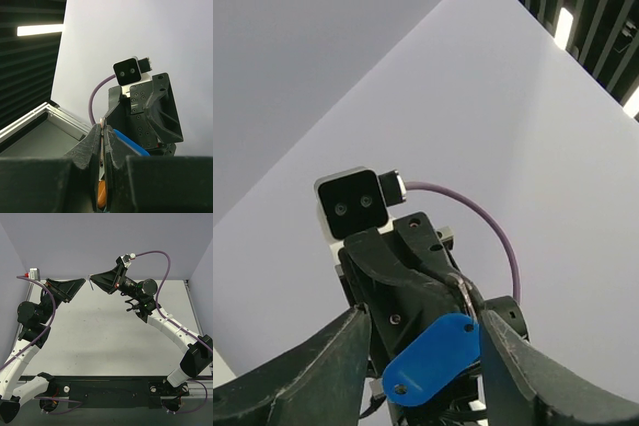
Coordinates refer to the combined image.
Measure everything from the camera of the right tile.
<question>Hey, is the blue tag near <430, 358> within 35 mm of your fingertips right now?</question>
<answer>yes</answer>
